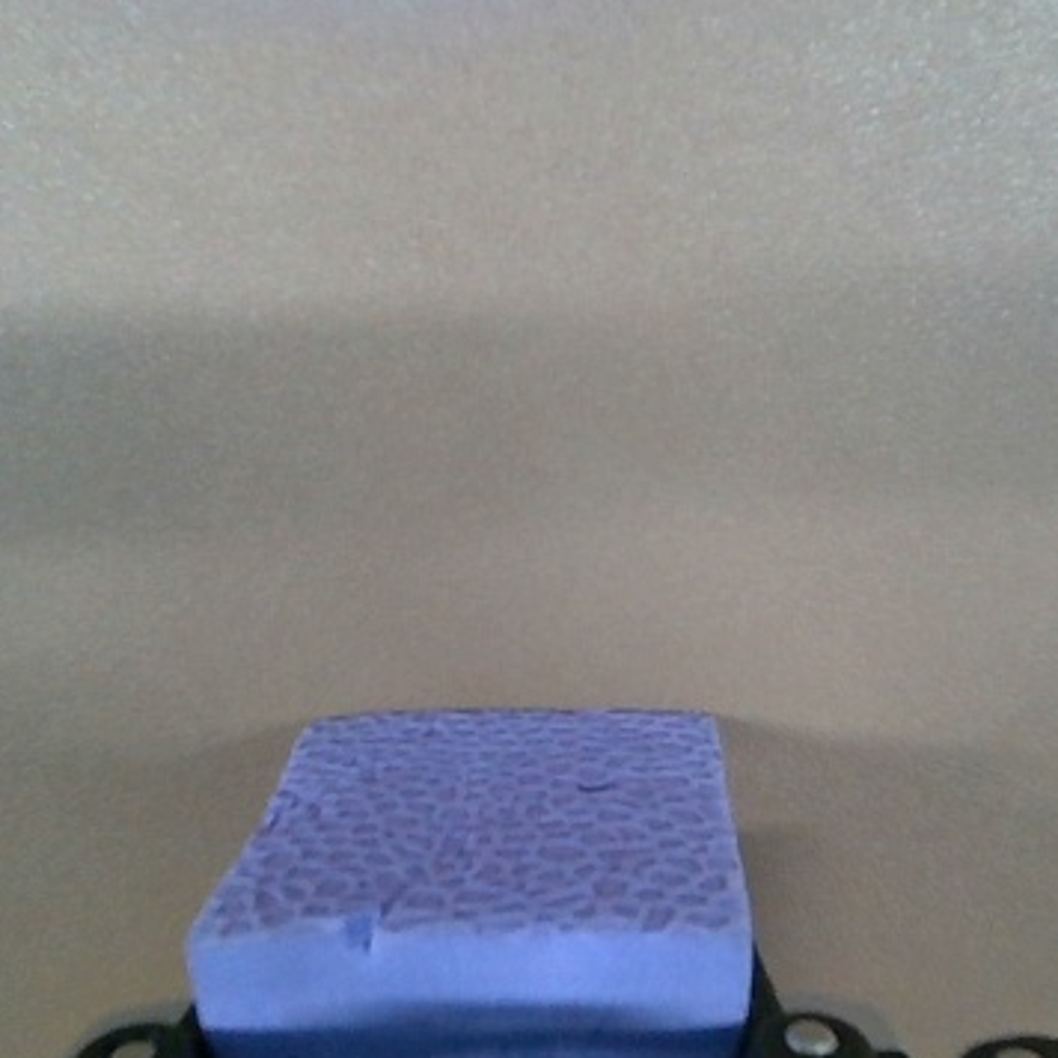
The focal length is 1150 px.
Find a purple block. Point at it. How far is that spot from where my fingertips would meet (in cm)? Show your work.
Where the fingertips would meet: pixel (504, 928), depth ≈ 16.4 cm
Purple block: pixel (471, 952), depth ≈ 11.4 cm
Ahead = object depth − fingertip depth = 11.4 − 16.4 = -5.0 cm
Right of the fingertips ≈ 0.0 cm
Down from the fingertips ≈ -1.6 cm
Straight-line distance = √(ahead² + right² + down²) = √((-5.0)² + 0.0² + (-1.6)²) = 5.2 cm
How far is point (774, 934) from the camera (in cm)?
17.6
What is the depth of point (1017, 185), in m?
0.150
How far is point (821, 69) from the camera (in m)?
0.147
